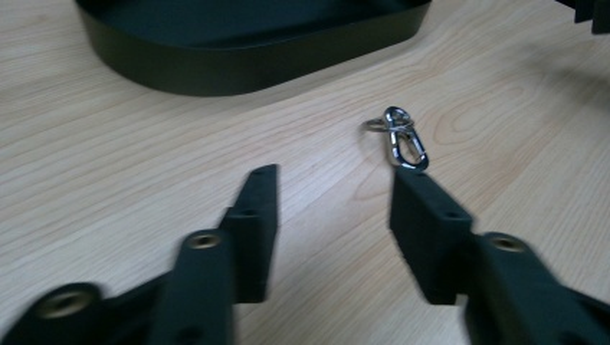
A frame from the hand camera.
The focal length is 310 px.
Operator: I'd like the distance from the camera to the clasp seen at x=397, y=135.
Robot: 17.7 cm
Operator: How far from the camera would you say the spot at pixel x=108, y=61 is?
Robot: 17.9 cm
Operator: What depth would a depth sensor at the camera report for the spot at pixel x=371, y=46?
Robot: 24.3 cm
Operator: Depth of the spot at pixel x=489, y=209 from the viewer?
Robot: 16.5 cm
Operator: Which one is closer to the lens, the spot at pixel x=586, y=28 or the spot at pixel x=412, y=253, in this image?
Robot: The spot at pixel x=412, y=253
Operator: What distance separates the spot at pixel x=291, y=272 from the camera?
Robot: 12.6 cm
